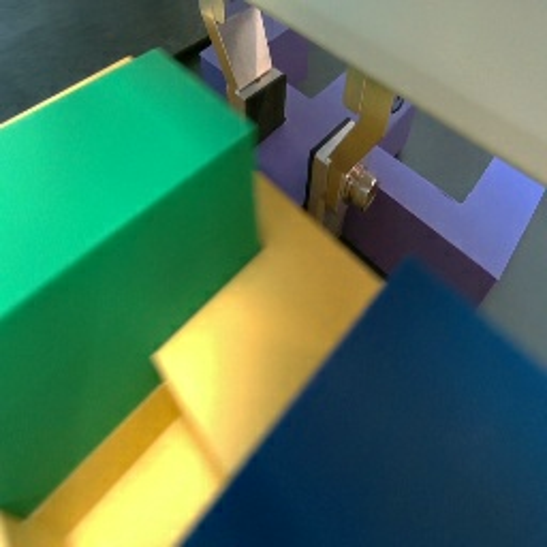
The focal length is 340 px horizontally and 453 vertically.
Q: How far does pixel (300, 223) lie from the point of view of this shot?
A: 8.8 cm
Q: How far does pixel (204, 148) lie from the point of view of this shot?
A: 6.1 cm
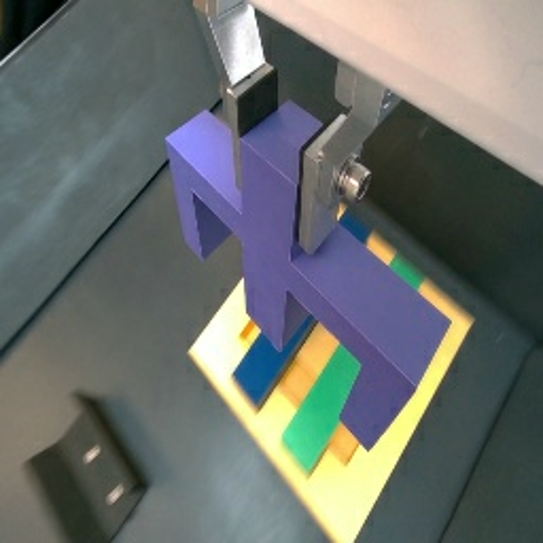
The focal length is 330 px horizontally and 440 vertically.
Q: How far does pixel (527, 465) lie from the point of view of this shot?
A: 33.6 cm
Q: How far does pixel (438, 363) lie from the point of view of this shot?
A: 36.0 cm
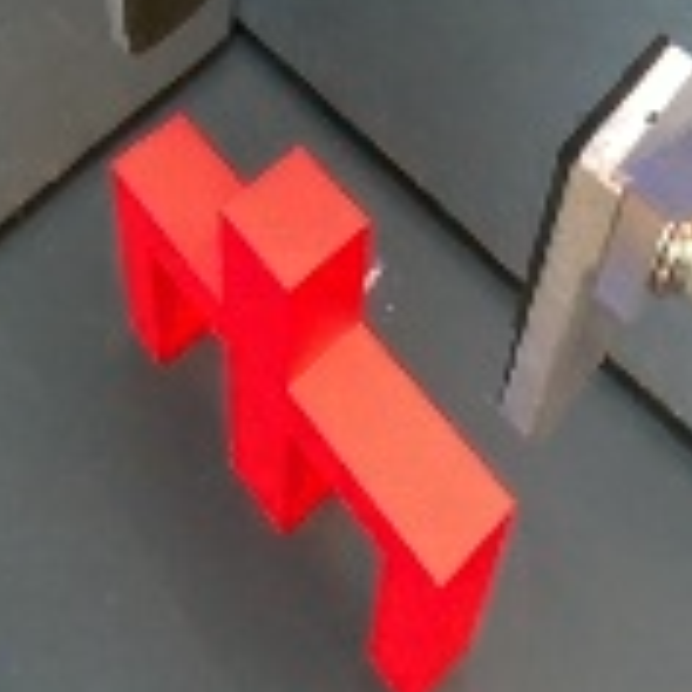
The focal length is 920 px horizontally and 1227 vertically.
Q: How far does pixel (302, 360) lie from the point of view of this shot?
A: 26.7 cm
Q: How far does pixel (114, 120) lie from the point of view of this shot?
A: 39.7 cm
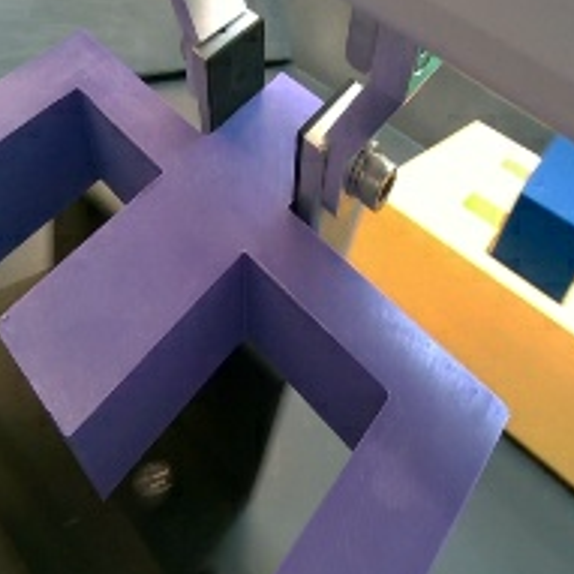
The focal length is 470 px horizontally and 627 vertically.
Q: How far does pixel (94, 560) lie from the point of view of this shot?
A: 13.2 cm
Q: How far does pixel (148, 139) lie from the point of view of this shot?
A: 13.3 cm
